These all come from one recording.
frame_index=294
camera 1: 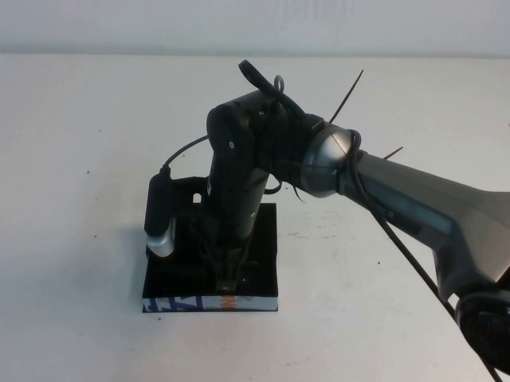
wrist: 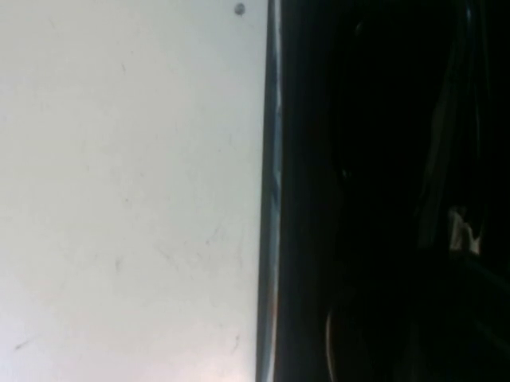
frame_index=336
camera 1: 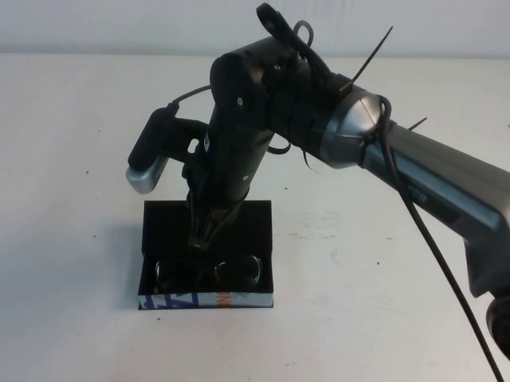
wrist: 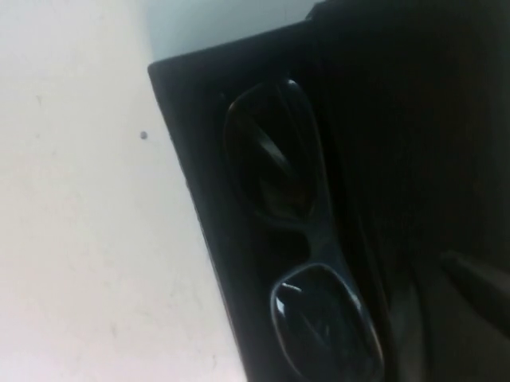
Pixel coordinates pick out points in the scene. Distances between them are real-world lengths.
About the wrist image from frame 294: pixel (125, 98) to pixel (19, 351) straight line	0.102 metres
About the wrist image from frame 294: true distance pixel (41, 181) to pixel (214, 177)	0.060 metres
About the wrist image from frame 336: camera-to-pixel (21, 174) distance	0.225 metres
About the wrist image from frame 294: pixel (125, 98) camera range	0.163 metres
